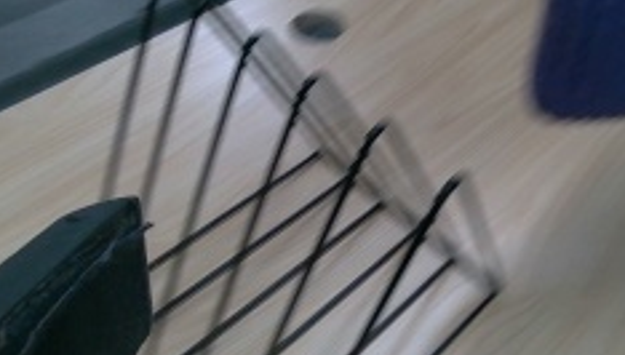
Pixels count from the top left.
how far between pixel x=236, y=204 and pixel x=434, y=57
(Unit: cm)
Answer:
roughly 22 cm
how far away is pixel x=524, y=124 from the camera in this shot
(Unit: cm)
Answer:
Looks like 44 cm.
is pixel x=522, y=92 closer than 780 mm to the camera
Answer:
yes
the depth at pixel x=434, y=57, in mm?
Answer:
Roughly 496 mm from the viewpoint.
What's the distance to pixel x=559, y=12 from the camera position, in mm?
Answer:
Looks like 195 mm.
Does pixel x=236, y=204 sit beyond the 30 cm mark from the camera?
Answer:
yes
